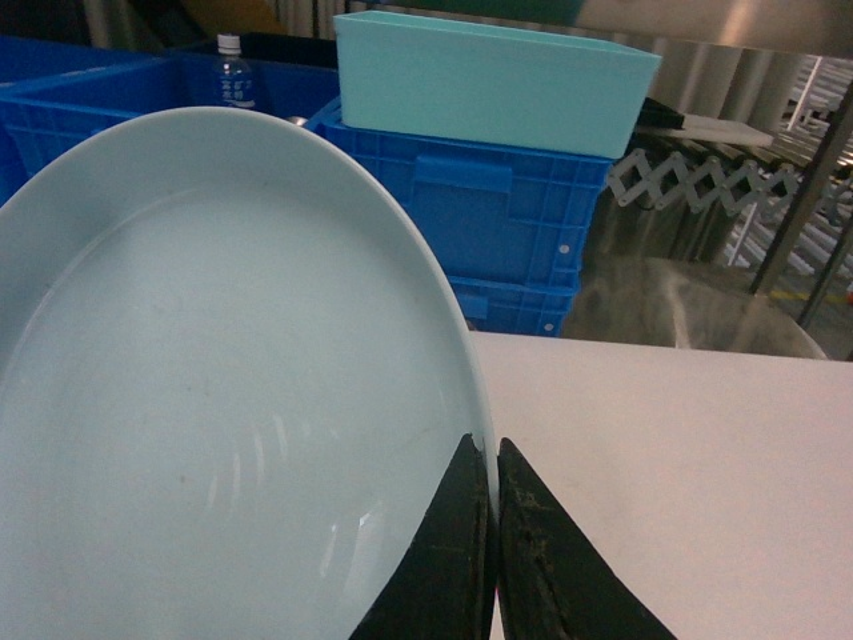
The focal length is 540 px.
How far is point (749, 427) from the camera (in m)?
0.557
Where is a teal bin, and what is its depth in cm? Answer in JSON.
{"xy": [419, 76], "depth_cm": 52.9}
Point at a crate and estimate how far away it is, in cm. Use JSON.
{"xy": [501, 214], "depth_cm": 60.7}
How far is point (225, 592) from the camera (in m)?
0.122
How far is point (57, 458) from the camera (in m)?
0.145
